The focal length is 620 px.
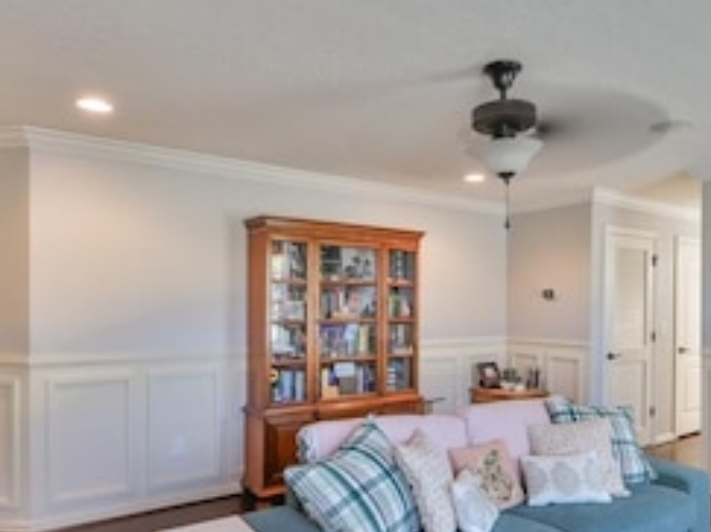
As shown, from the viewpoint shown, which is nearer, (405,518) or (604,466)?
(405,518)

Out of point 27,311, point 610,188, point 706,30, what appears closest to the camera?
point 706,30

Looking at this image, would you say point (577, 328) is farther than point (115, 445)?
Yes

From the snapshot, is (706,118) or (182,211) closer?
(706,118)

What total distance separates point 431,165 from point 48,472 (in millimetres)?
3113

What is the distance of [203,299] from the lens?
4491mm

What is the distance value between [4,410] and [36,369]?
32cm

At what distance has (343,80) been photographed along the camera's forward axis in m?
2.83

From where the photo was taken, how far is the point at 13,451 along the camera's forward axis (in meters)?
3.94

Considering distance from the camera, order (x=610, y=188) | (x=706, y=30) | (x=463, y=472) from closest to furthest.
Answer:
(x=706, y=30)
(x=463, y=472)
(x=610, y=188)

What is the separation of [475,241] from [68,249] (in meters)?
3.41

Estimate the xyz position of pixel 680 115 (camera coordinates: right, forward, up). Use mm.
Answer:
(1717, 3069, 771)

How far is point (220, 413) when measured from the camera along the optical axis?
4.51 meters

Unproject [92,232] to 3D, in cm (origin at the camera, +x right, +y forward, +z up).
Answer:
(-157, 415, 18)

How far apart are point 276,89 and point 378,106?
51 centimetres

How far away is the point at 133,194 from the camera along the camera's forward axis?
4.28 m

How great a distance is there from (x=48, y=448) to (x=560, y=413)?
3041 millimetres

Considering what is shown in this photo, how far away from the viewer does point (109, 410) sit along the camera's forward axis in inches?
164

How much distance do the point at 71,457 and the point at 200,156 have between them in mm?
2076

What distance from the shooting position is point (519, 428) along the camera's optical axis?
3.10m

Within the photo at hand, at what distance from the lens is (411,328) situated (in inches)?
196

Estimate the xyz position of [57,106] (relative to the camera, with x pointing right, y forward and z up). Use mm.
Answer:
(-1474, 3484, 796)

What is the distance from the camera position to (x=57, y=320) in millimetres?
4029
